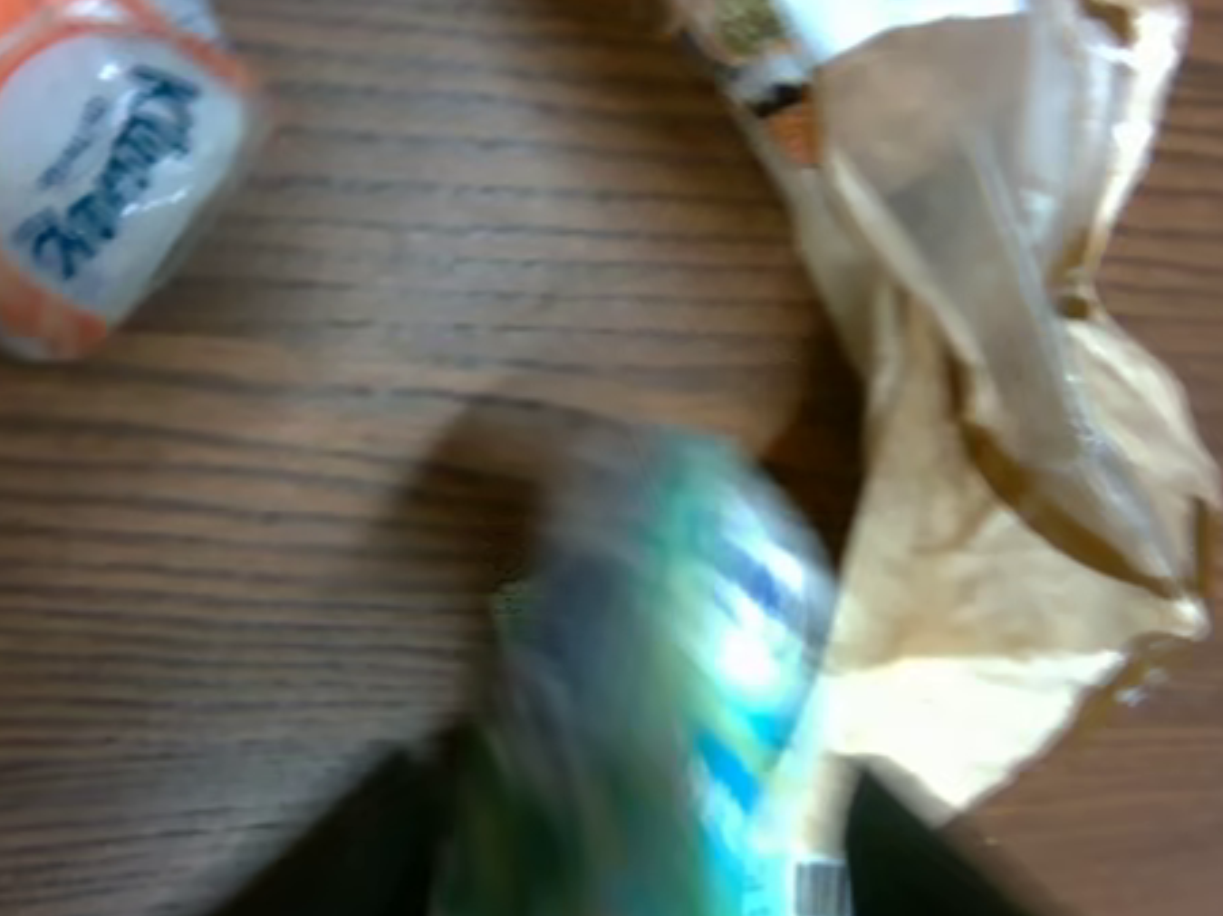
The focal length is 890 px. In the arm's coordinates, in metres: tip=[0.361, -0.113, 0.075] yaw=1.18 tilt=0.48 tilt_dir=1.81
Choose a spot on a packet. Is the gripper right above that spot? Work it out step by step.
Packet: at (9, 129)
Spot straight below the gripper: (456, 579)
Gap right in the picture ≈ -0.060 m
Gap up in the picture ≈ 0.073 m
Picture right, in the arm's axes = (cos(yaw), sin(yaw)) = (cos(1.18), sin(1.18)) = (0.381, 0.925)
Picture up, in the arm's axes = (-sin(yaw), cos(yaw)) = (-0.925, 0.381)
Move = gap right · picture right + gap up · picture up = -0.060 · (0.381, 0.925) + 0.073 · (-0.925, 0.381) = (-0.090, -0.028) m
New position = tip + move = (0.361, -0.113) + (-0.090, -0.028) = (0.271, -0.141) m
Distance to move = √((-0.090)² + (-0.028)²) = 0.094 m
Lined up (within 0.02 m)? 0.094 ≥ 0.02, so no
